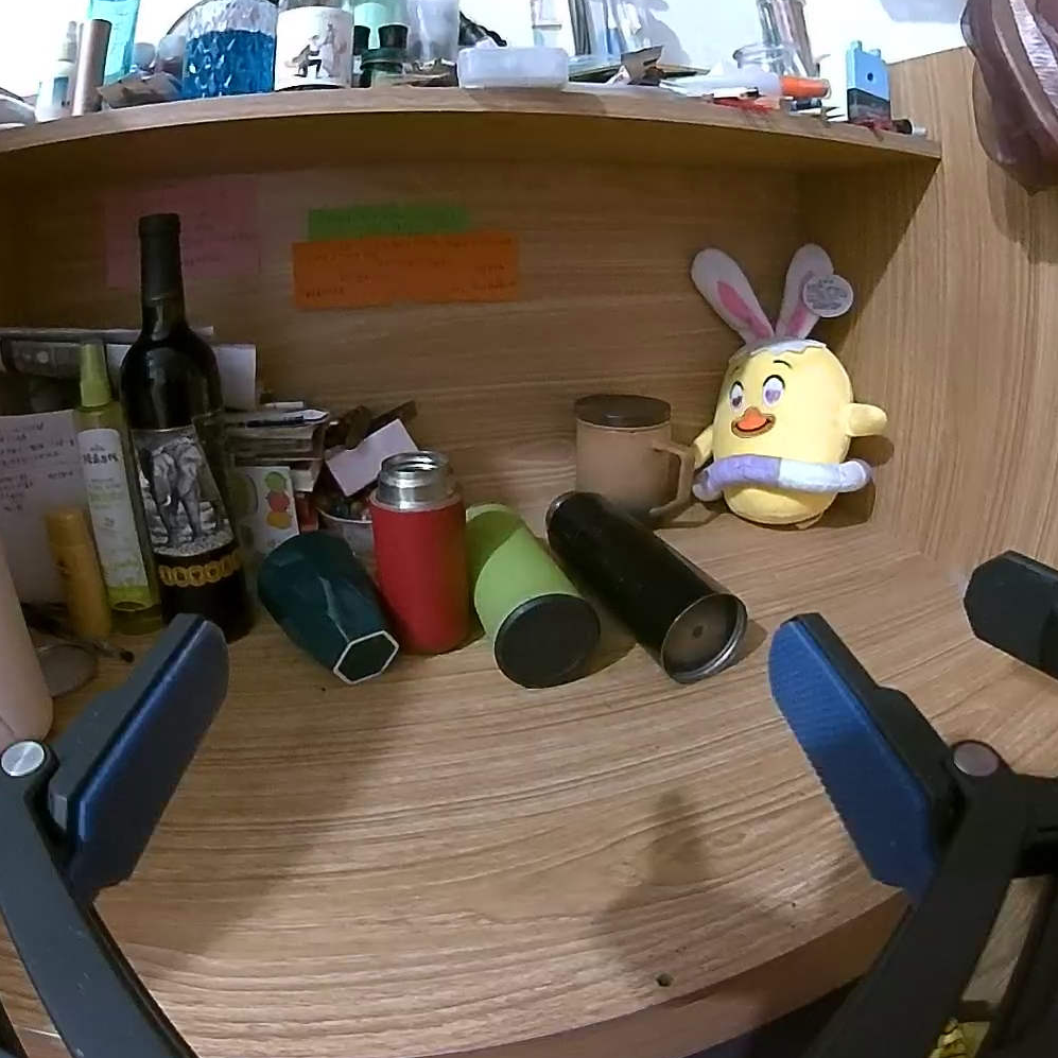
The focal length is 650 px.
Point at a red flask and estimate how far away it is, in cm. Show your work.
Location: (414, 507)
Endpoints: (376, 557), (465, 549)
Apparent span = sqrt((465 - 376)**2 + (557 - 549)**2) = 89 px
Actual span ~ 5.7 cm
Distance = focal length * actual span / apparent span = 650 * 5.7 / 89 = 41.6 cm
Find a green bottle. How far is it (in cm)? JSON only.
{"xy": [102, 431], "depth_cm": 38.8}
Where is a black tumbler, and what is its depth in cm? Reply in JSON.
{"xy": [661, 599], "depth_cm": 38.2}
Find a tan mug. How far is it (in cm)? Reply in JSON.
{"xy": [626, 450], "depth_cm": 56.9}
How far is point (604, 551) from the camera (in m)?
0.45
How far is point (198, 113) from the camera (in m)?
0.31
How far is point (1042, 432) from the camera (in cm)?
36.8
